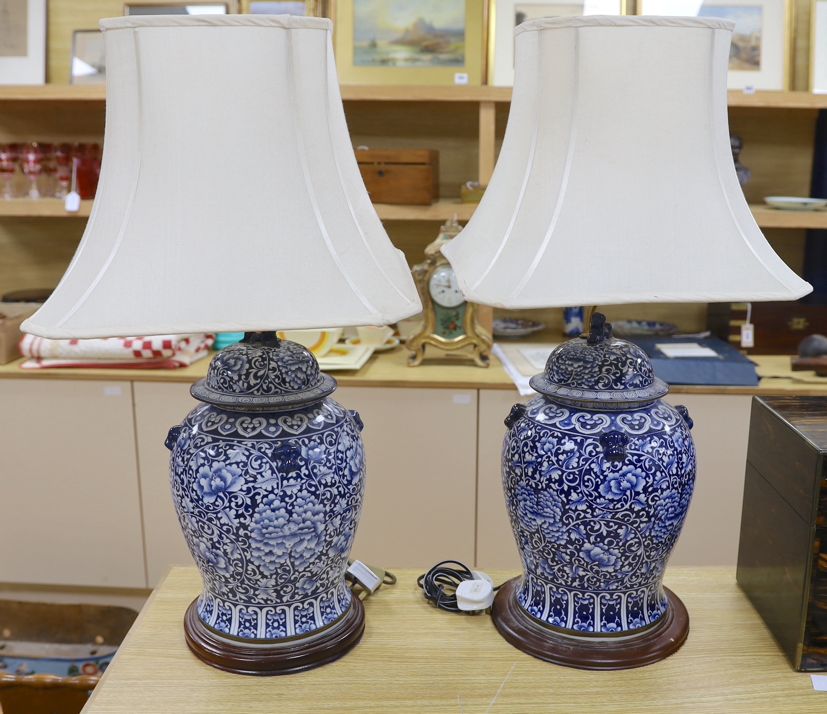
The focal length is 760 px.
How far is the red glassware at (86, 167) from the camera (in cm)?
224.0
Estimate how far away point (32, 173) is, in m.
2.211
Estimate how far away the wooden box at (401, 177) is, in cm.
211.3
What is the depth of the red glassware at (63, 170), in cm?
223.2
